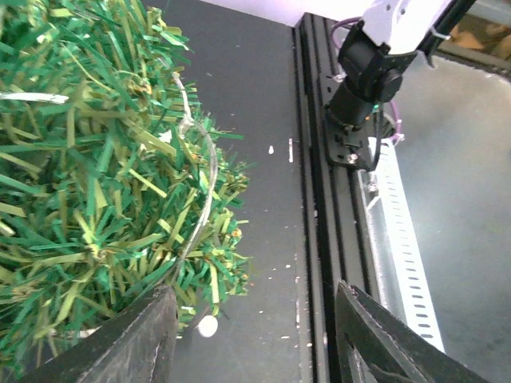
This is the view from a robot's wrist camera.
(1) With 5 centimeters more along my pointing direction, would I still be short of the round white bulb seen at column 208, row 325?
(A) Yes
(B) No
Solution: A
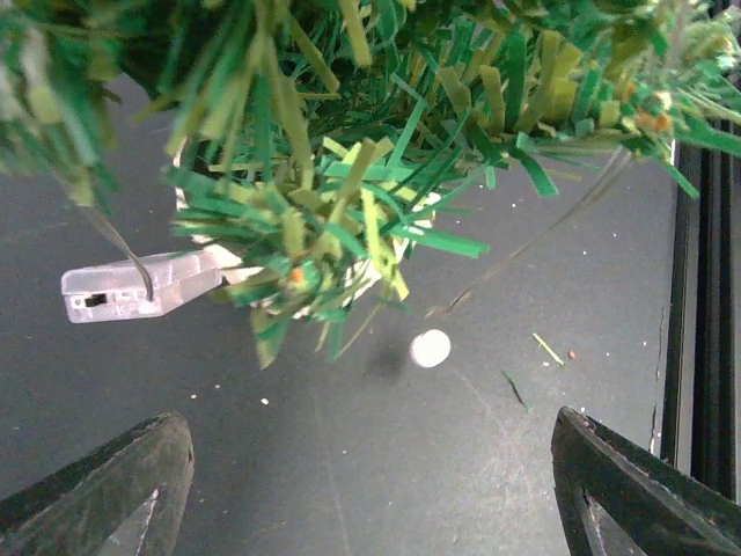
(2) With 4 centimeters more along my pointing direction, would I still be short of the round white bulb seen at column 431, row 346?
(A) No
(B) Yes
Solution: B
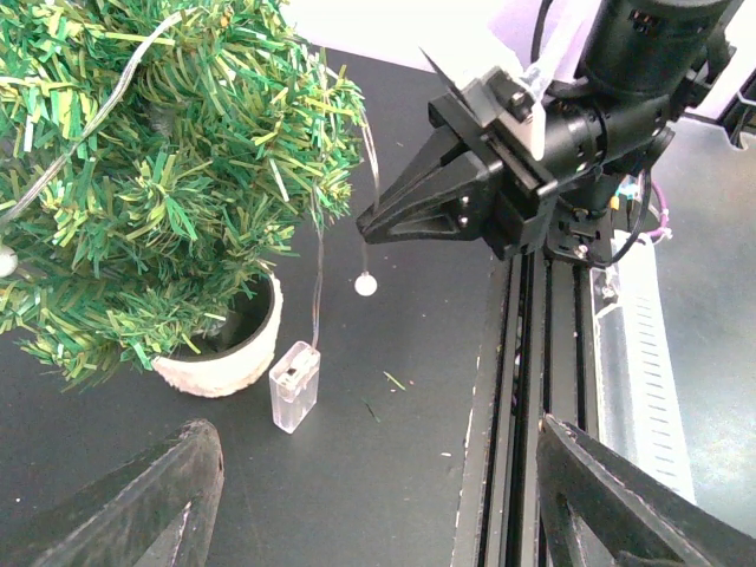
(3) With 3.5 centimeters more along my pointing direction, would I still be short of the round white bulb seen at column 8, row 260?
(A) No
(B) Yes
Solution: B
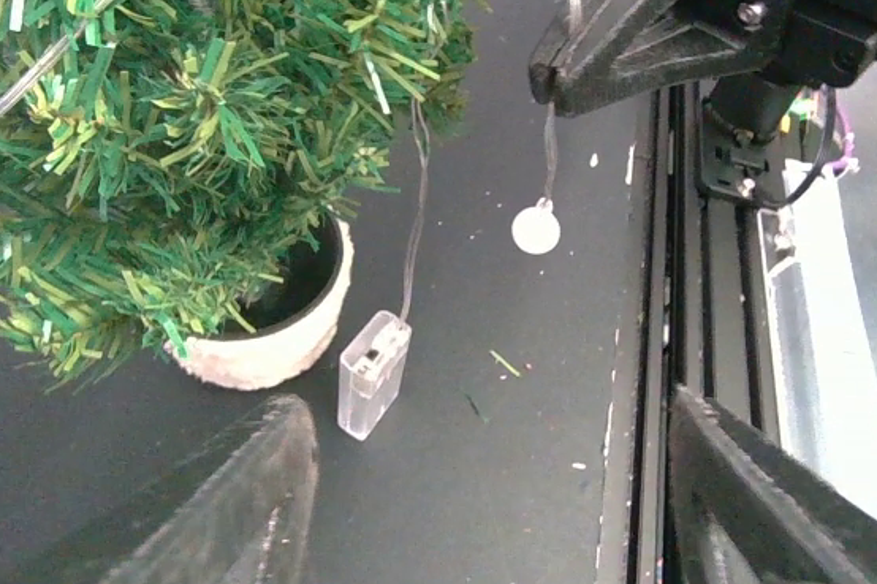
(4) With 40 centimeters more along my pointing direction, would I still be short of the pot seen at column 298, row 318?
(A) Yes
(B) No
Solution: B
